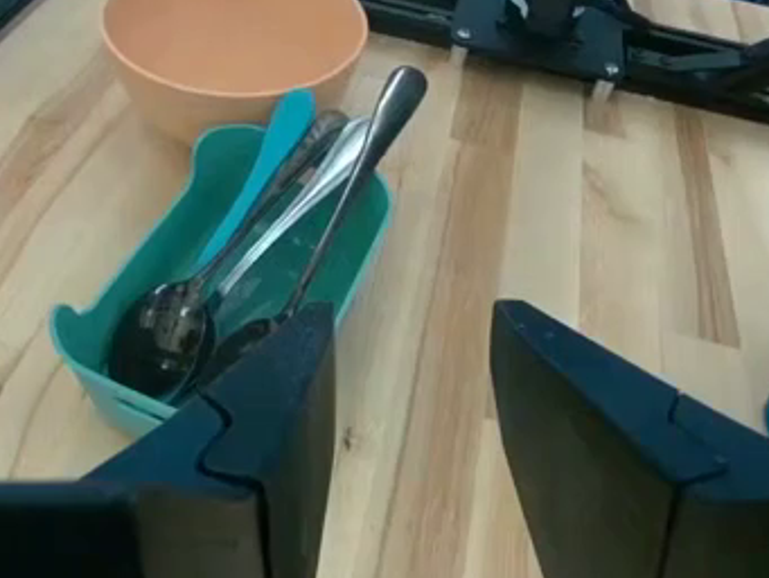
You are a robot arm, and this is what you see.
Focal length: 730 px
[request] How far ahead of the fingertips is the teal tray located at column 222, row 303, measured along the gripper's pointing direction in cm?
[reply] 20.6 cm
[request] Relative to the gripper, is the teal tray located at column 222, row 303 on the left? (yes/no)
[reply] Yes
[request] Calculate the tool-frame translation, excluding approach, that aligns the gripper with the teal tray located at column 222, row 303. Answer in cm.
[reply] 7.3 cm to the left; 10.1 cm down
